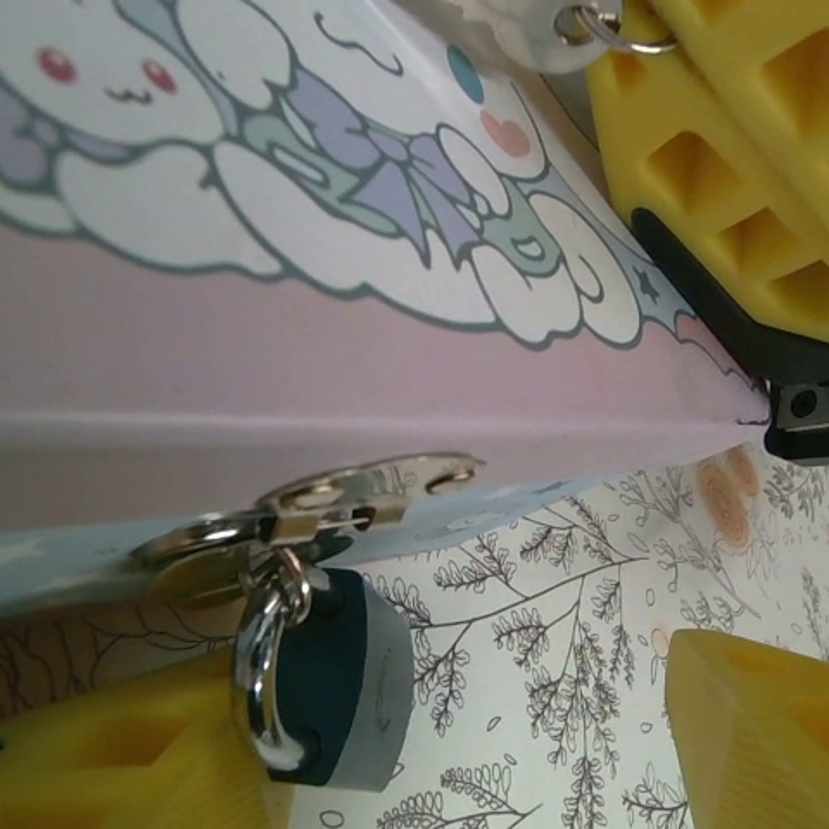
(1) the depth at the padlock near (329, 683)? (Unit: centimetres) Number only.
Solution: 7.9
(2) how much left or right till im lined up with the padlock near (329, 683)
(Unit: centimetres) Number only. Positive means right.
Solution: -1.9
